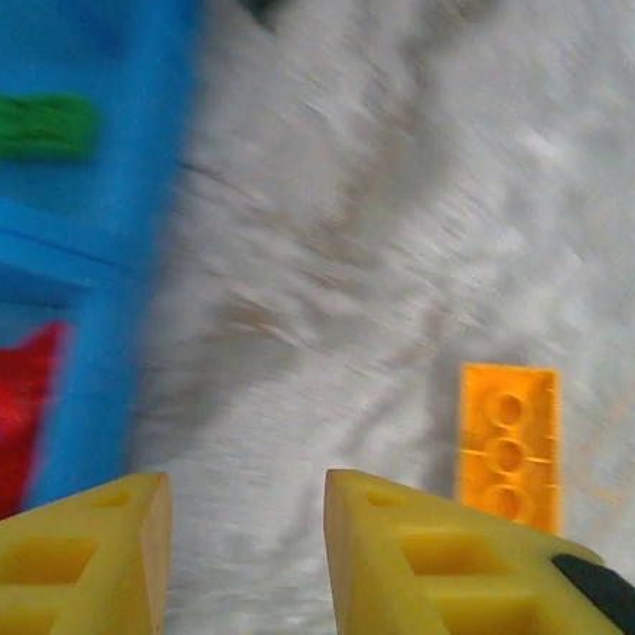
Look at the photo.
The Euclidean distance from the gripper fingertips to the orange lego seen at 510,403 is 15.0 centimetres.
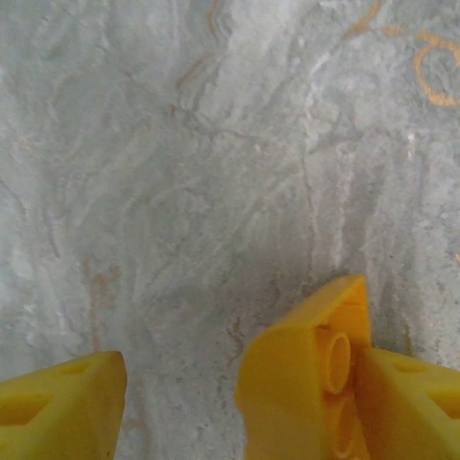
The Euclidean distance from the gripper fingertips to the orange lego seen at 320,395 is 2.7 centimetres.
